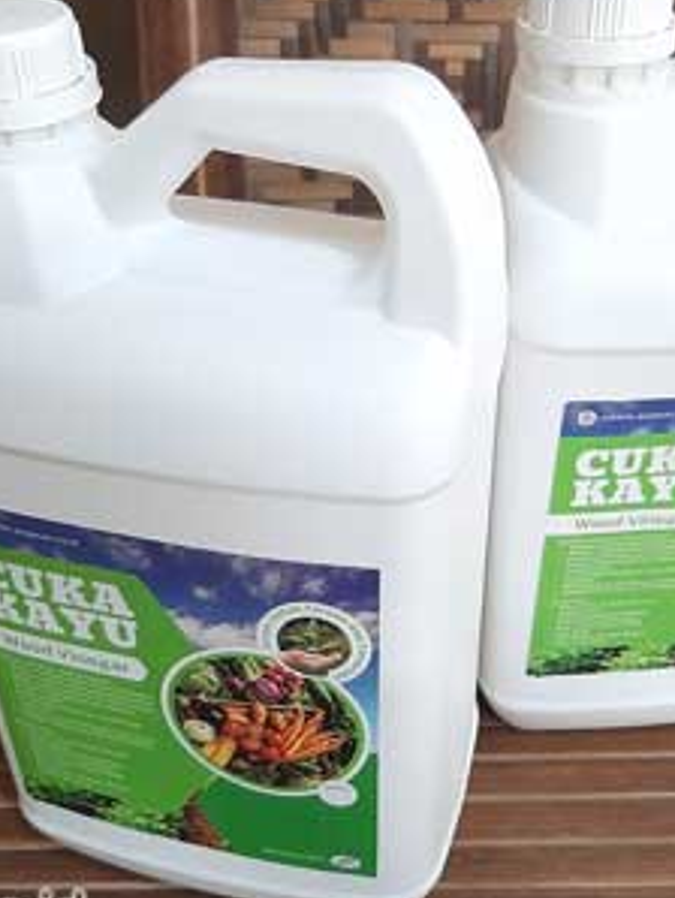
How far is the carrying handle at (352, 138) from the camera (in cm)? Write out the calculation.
Endpoints: (99, 157), (506, 303)
Actual span ~ 12.5 cm
Span in pixels = sqrt((506 - 99)**2 + (303 - 157)**2) = 432 px
Focal length ~ 1130 px
Depth = focal length * actual span / span in pixels = 1130 * 12.5 / 432 = 32.7 cm
